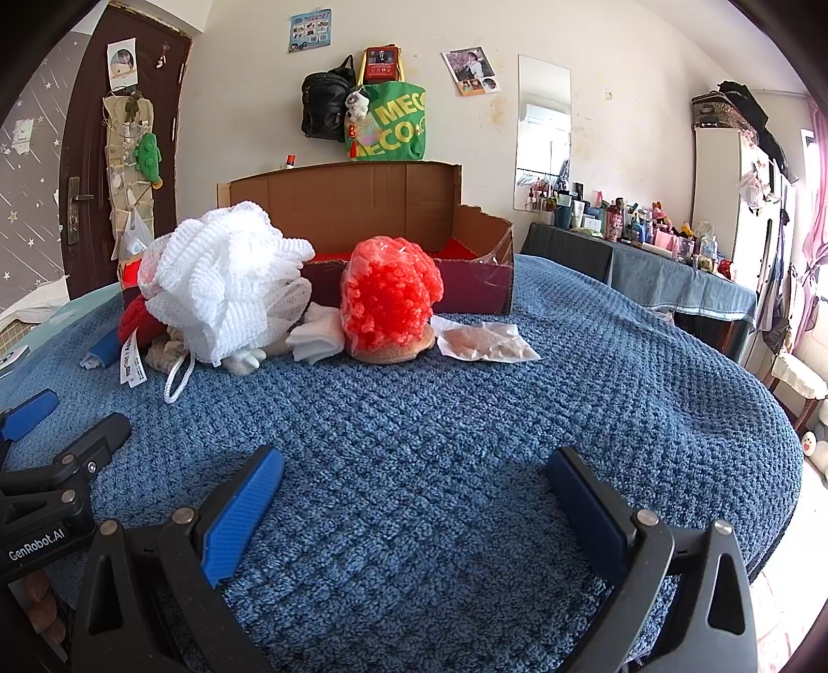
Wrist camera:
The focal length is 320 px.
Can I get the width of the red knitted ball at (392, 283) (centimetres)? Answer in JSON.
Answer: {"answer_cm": 5.1}
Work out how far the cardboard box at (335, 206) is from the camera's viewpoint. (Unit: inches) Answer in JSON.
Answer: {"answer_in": 16.4}
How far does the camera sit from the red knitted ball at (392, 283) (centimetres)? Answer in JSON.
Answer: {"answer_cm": 14.4}
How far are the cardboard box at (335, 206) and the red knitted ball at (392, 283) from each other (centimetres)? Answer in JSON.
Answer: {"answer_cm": 34.9}
